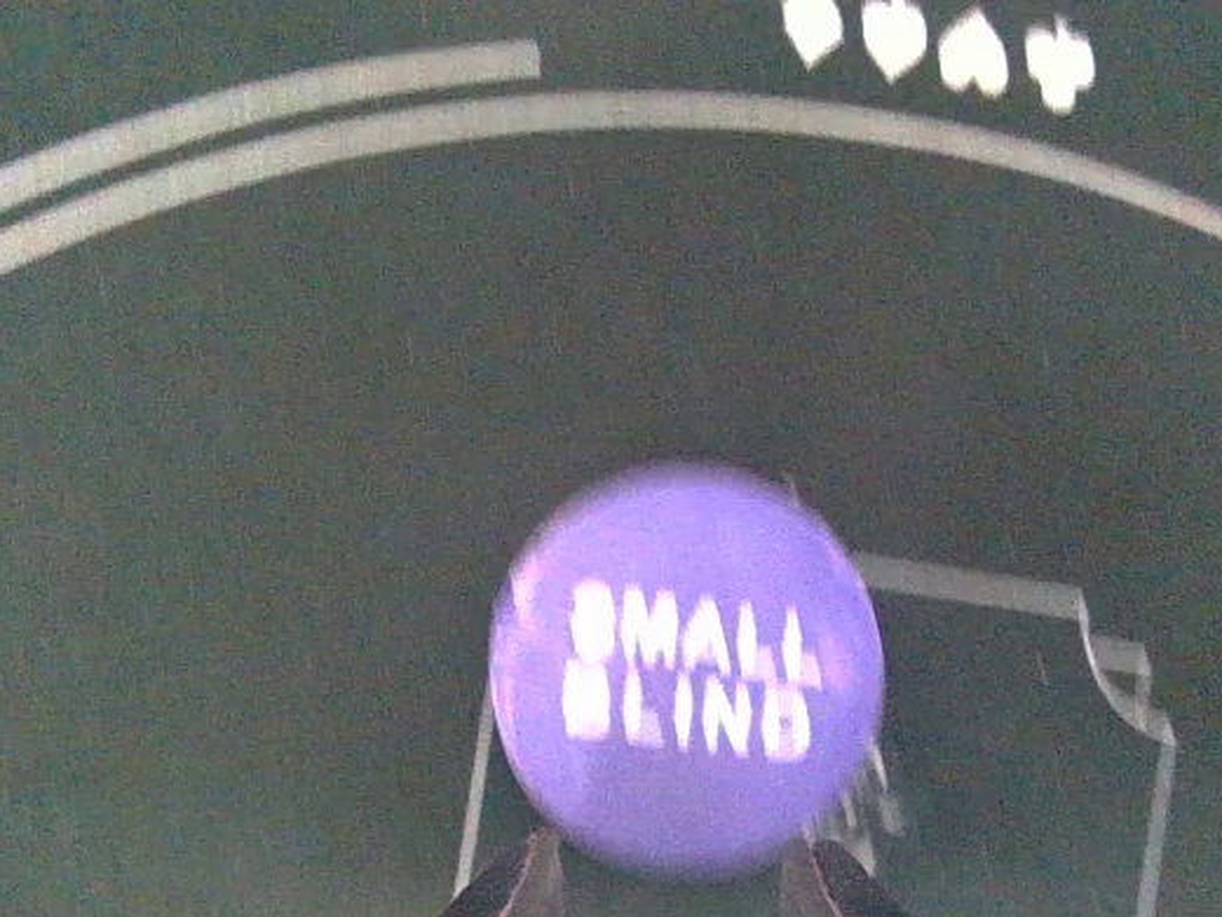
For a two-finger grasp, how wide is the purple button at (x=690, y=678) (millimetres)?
Best guess: 47 millimetres.
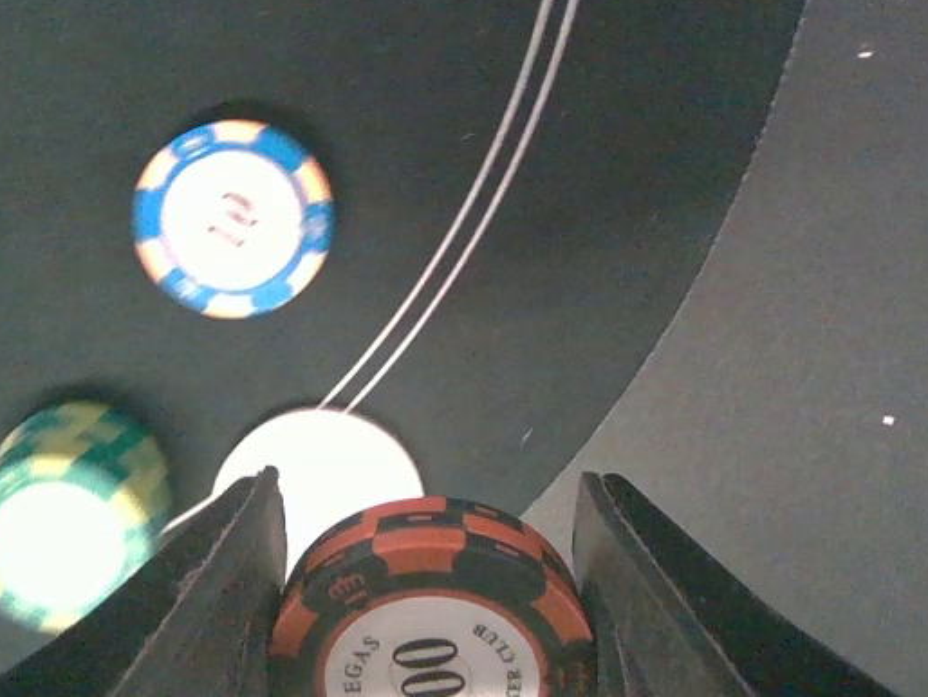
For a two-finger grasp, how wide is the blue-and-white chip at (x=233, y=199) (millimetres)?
Best guess: 41 millimetres.
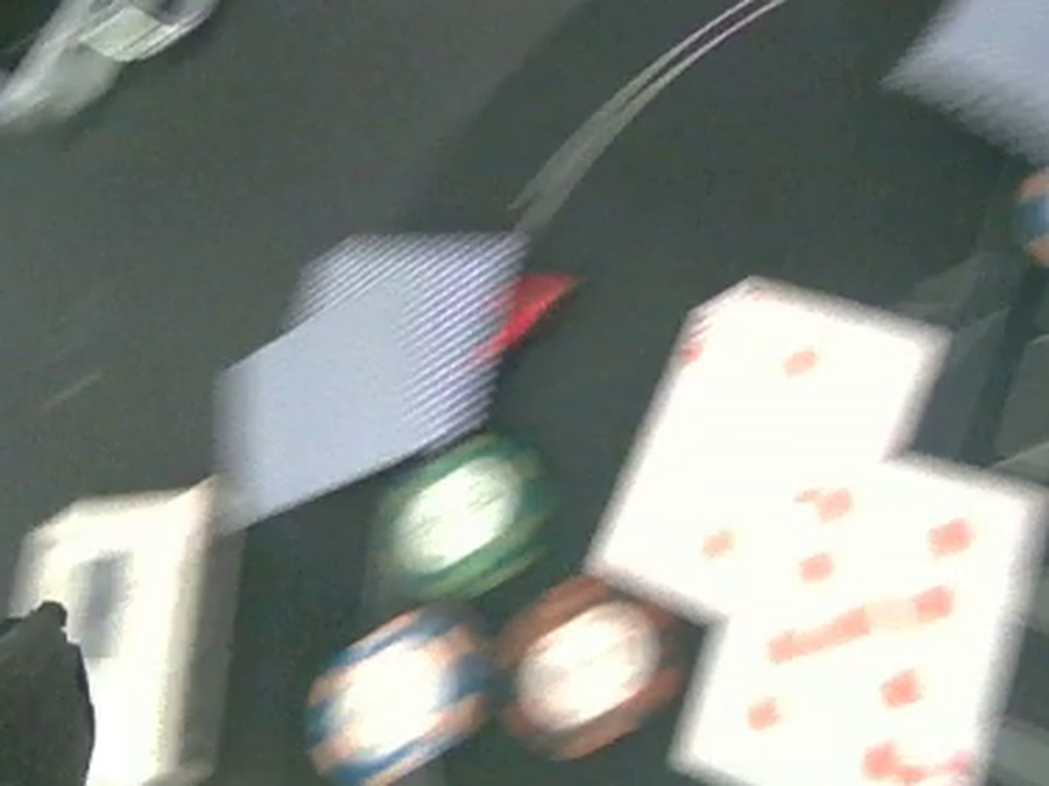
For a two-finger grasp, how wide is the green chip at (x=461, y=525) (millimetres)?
Best guess: 41 millimetres.
